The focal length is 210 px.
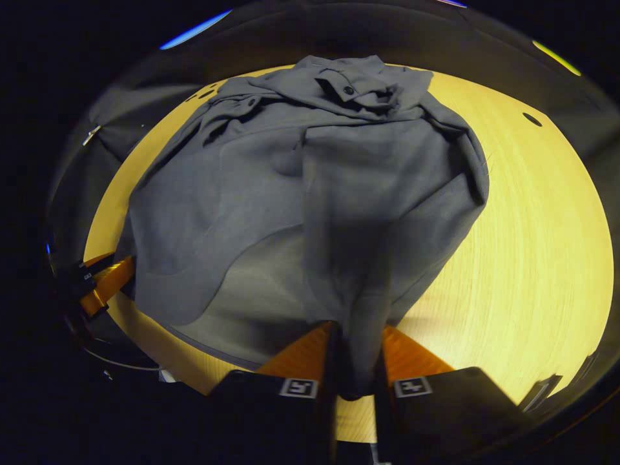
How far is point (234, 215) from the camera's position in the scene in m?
0.187

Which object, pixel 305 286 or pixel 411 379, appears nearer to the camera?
pixel 411 379

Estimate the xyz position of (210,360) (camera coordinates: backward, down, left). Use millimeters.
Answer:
(-148, 137, 106)

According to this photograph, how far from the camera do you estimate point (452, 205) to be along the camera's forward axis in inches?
5.81

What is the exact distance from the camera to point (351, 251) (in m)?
0.150

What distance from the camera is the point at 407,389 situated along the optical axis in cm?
4.8

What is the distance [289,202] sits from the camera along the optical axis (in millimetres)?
181

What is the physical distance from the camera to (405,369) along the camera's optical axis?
6.5cm

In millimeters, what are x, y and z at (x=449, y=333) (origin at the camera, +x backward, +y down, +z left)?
(-114, 90, -103)

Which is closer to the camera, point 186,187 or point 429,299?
point 429,299

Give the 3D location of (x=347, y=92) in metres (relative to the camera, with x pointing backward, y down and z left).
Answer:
(-0.192, -0.191, -0.034)

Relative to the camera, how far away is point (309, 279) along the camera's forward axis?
15.0cm

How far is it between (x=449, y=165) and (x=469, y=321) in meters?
0.178

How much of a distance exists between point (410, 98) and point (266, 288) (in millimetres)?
308

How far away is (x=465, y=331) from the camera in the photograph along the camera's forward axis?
0.110 meters

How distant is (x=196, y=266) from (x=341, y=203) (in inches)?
5.93

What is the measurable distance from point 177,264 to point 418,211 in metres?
0.237

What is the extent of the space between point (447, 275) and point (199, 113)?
401 millimetres

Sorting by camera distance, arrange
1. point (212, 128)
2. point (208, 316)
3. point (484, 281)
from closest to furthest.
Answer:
point (484, 281)
point (208, 316)
point (212, 128)

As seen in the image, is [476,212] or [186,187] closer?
[476,212]

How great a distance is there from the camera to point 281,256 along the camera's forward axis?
16.4cm

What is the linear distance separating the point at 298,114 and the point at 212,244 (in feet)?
0.688

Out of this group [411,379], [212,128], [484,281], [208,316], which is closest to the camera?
[411,379]
